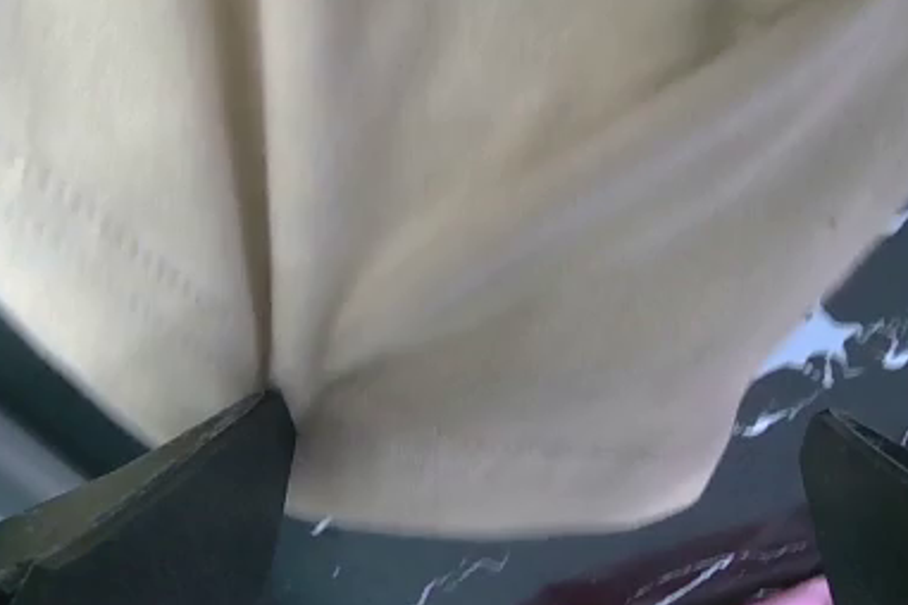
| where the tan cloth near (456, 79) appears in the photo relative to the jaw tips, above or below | above |
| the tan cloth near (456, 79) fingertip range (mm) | 56 |
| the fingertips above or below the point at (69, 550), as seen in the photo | above |
